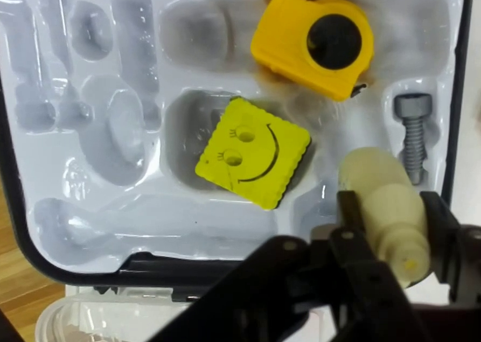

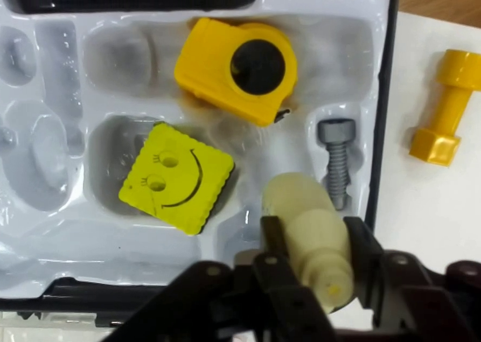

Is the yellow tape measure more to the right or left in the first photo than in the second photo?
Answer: right
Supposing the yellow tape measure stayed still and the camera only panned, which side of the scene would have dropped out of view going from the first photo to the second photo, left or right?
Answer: left
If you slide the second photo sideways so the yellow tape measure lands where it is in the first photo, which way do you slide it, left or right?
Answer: right
